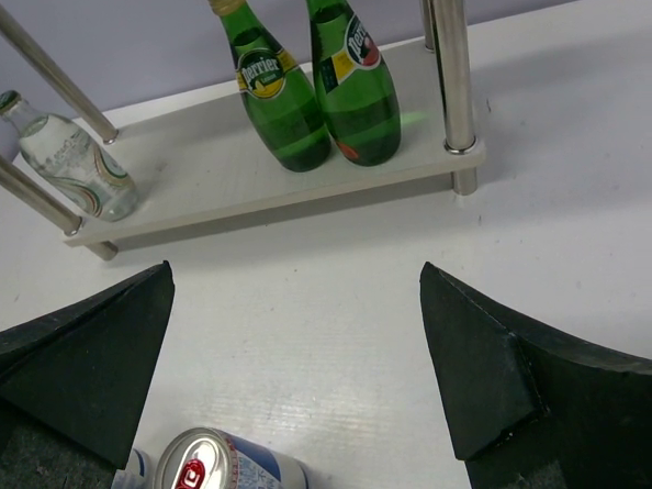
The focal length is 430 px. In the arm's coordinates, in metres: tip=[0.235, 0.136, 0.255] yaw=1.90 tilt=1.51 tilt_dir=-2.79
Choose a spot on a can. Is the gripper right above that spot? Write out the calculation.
Can: at (206, 458)
Spot straight below the gripper: (418, 422)
Error right in the image ~ -0.105 m
Error up in the image ~ -0.038 m
Image right, in the arm's axes = (cos(yaw), sin(yaw)) = (cos(1.90), sin(1.90)) = (-0.323, 0.946)
Image up, in the arm's axes = (-sin(yaw), cos(yaw)) = (-0.946, -0.323)
Move = error right * image right + error up * image up = -0.105 * (-0.323, 0.946) + (-0.038) * (-0.946, -0.323) = (0.070, -0.087) m
Target = tip + move = (0.235, 0.136) + (0.070, -0.087) = (0.305, 0.049) m
Length of the move = sqrt(0.070**2 + (-0.087)**2) = 0.112 m
Lined up (within 0.02 m)? 0.112 >= 0.02, so no
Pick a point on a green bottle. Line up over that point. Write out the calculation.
Green bottle: at (280, 101)
Spot straight below the gripper: (418, 422)
Error right in the image ~ -0.061 m
Error up in the image ~ 0.234 m
Image right, in the arm's axes = (cos(yaw), sin(yaw)) = (cos(1.90), sin(1.90)) = (-0.323, 0.946)
Image up, in the arm's axes = (-sin(yaw), cos(yaw)) = (-0.946, -0.323)
Move = error right * image right + error up * image up = -0.061 * (-0.323, 0.946) + 0.234 * (-0.946, -0.323) = (-0.202, -0.133) m
Target = tip + move = (0.235, 0.136) + (-0.202, -0.133) = (0.033, 0.003) m
Length of the move = sqrt((-0.202)**2 + (-0.133)**2) = 0.242 m
Lined up to begin with (within 0.02 m)? 0.242 >= 0.02, so no
